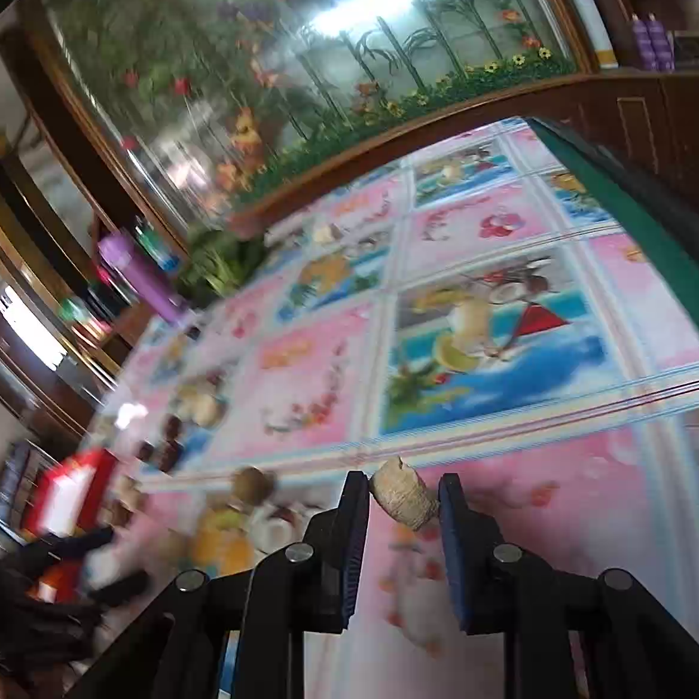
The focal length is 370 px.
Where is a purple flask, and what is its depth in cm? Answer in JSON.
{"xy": [116, 248], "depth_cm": 48.2}
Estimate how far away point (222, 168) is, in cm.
115.1
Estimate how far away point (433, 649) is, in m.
0.11
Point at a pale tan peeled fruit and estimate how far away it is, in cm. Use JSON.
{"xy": [402, 494], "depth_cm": 11.6}
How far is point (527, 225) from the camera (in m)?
0.26
